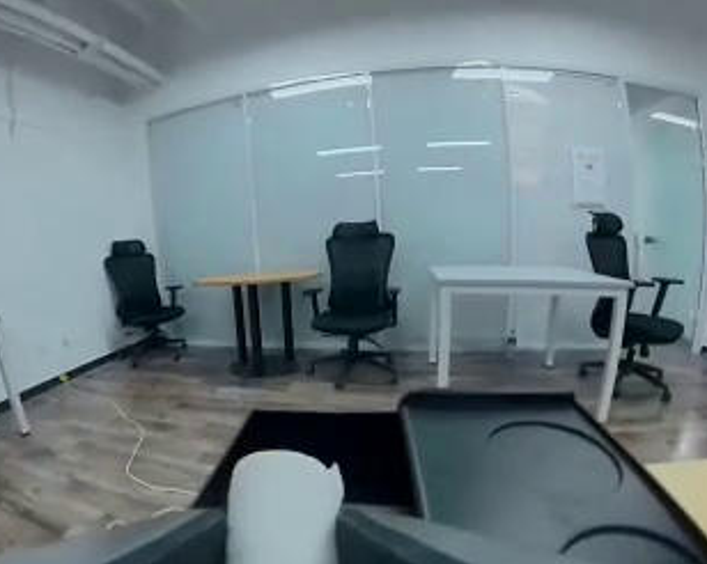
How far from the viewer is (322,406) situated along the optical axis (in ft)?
6.11

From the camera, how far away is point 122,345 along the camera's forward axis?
275.7cm

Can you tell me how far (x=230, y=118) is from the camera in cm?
287.8

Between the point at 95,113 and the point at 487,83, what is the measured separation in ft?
10.95

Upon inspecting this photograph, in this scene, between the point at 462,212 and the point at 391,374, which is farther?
the point at 462,212

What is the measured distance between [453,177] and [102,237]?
3.02 metres

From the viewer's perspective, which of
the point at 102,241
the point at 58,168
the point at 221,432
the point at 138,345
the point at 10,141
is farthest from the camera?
the point at 138,345

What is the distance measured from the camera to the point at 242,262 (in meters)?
2.98

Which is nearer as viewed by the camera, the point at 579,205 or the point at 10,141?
the point at 10,141

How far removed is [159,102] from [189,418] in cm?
303.3

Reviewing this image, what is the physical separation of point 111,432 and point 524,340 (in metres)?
3.03

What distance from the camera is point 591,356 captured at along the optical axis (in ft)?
8.58

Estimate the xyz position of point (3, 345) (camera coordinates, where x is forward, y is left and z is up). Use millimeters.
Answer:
(1224, 1810, -260)

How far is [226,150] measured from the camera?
2.91 metres

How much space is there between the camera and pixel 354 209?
283.6cm

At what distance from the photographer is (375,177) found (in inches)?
110.04

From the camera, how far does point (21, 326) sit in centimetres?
174.9

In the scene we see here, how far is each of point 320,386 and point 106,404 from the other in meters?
1.41

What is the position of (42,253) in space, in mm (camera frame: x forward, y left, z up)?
(1984, 2296, 315)

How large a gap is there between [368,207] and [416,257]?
55.2cm

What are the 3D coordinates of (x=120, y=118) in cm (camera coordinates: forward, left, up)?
(287.2, 220.7, 174.0)

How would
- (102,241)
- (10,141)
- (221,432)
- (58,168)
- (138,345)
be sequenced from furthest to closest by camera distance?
(138,345), (102,241), (58,168), (10,141), (221,432)
